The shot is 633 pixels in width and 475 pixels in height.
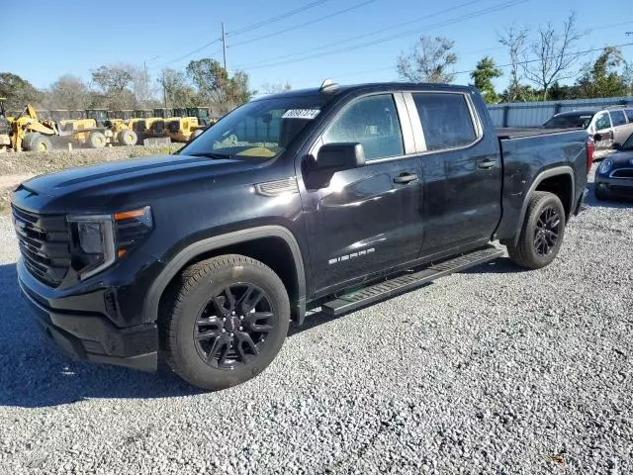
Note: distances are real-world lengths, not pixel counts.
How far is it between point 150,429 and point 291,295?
121 cm

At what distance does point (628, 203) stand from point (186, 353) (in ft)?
29.9

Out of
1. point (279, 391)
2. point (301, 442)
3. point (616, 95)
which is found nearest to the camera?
point (301, 442)

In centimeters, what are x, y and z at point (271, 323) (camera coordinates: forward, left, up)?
(325, 30, -56)

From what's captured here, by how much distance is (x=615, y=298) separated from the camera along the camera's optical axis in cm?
450

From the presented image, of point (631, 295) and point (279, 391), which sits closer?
point (279, 391)

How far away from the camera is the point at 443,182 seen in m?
4.09

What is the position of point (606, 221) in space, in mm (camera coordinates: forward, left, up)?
(7637, -4494, 253)

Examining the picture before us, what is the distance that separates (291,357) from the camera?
11.8 ft

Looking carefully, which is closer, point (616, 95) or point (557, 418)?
point (557, 418)

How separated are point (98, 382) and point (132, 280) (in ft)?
3.60

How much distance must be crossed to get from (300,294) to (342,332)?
766mm

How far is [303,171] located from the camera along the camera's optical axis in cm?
331

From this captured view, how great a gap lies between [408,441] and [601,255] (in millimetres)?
4403

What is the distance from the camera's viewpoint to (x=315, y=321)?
4.24 meters

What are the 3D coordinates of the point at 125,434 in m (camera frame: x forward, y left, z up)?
(2.76, 1.07, -1.10)

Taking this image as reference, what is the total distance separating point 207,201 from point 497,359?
2254mm

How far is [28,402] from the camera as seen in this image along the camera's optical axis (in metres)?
3.11

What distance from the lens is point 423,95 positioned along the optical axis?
13.8 feet

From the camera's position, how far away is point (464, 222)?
171 inches

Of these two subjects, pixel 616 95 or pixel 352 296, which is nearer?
pixel 352 296

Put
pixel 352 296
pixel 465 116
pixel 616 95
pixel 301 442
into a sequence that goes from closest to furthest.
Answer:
pixel 301 442
pixel 352 296
pixel 465 116
pixel 616 95

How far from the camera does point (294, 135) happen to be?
11.4ft
